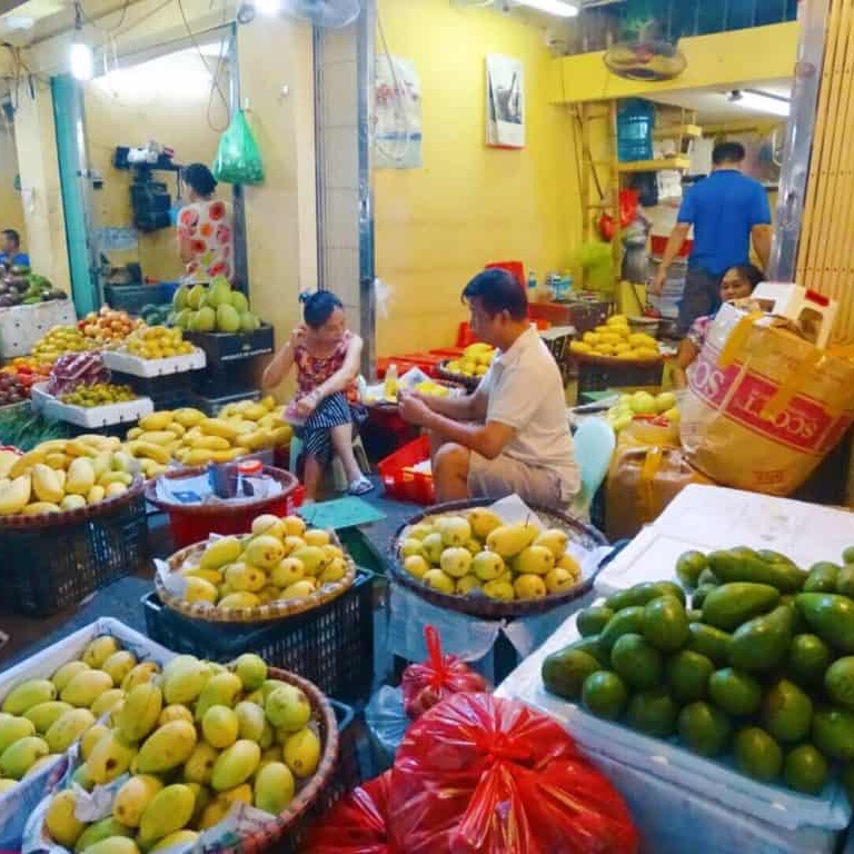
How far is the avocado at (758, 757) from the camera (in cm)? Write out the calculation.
Opposite edges: (758, 726), (758, 780)
Real size: about 8.5 cm
Apparent size = 780 - 726 = 54 px
Focal length: about 760 px
Depth = focal length * real size / apparent size = 760 * 8.5 / 54 = 119.6 cm
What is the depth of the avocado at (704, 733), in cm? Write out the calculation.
Opposite edges: (704, 701), (704, 756)
Real size: about 9.0 cm
Apparent size = 756 - 701 = 55 px
Depth = focal length * real size / apparent size = 760 * 9.0 / 55 = 124.4 cm
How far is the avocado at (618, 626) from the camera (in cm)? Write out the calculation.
Opposite edges: (599, 640), (643, 613)
Real size: about 9.3 cm
Apparent size = sqrt((643 - 599)^2 + (640 - 613)^2) = 52 px
Depth = focal length * real size / apparent size = 760 * 9.3 / 52 = 135.9 cm
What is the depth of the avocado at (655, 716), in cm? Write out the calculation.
Opposite edges: (627, 712), (677, 712)
Real size: about 8.6 cm
Apparent size = 677 - 627 = 50 px
Depth = focal length * real size / apparent size = 760 * 8.6 / 50 = 130.7 cm
